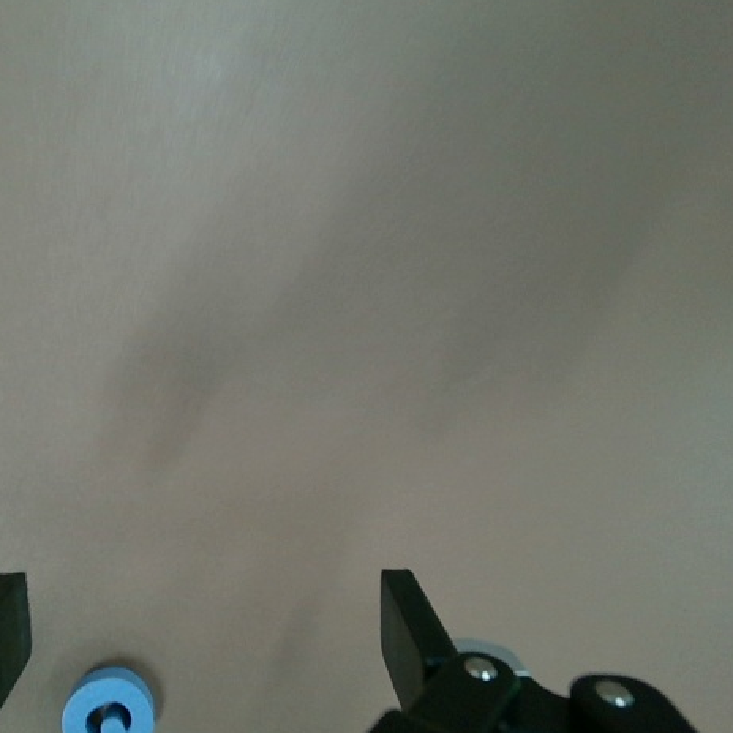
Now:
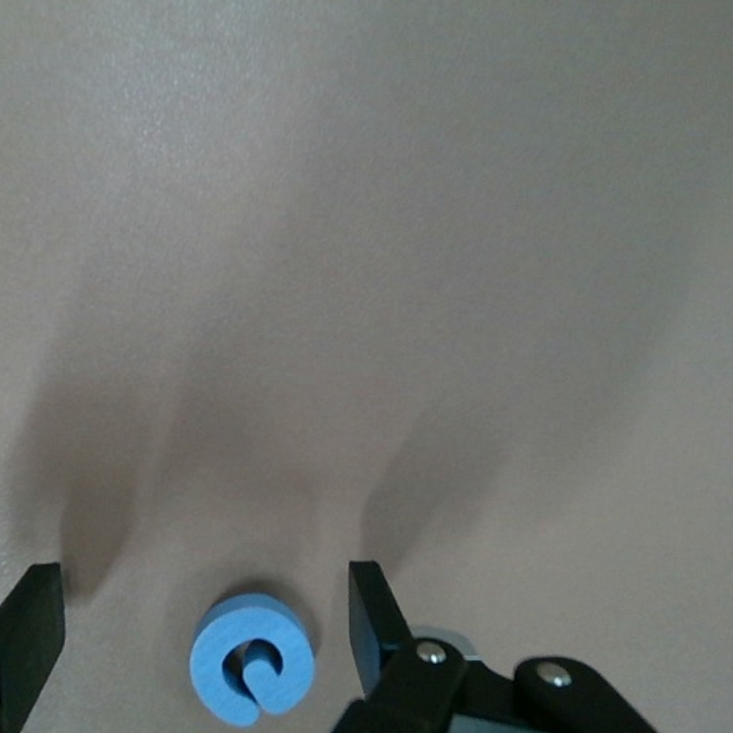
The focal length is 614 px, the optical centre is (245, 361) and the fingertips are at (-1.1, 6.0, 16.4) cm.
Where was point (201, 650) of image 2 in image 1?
[72, 707]
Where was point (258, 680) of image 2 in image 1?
out of view
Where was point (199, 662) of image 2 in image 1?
[70, 715]
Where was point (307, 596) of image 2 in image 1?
[158, 673]
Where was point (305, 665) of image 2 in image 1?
[147, 726]
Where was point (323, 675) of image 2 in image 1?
out of view
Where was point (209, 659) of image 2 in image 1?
[77, 714]
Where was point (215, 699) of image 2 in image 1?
out of view
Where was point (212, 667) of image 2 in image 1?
[78, 720]
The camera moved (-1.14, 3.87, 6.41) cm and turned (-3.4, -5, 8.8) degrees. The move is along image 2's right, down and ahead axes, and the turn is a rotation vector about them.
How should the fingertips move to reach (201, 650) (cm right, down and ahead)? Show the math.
Same point in image 1: (72, 707)
Lens distortion: small, but there's too little parallax to triangulate reliably
Depth by eye ≈ 15.3 cm
Right of the camera = (x − centre x) × depth ÷ focal length = (201 − 245) × 15.3 ÷ 614 = -1.1 cm
Down from the camera = (y − centre y) × depth ÷ focal length = (650 − 361) × 15.3 ÷ 614 = 7.2 cm
Offset = (right, down, depth) − fingertips = (-1.1, 7.2, 15.3) − (-1.1, 6.0, 16.4) = (0.0, 1.2, -1.1) cm
If I closed now, would that point be between the fingertips? maybe
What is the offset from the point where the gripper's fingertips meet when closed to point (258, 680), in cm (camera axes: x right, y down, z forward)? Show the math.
Same point in image 1: out of view, so can't triangulate
Depth by eye ≈ 15.5 cm
Right of the camera = (x − centre x) × depth ÷ focal length = (258 − 245) × 15.5 ÷ 614 = 0.3 cm
Down from the camera = (y − centre y) × depth ÷ focal length = (680 − 361) × 15.5 ÷ 614 = 8.1 cm
Offset = (right, down, depth) − fingertips = (0.3, 8.1, 15.5) − (-1.1, 6.0, 16.4) = (1.4, 2.1, -0.9) cm
If I closed now, would that point be between the fingertips? no
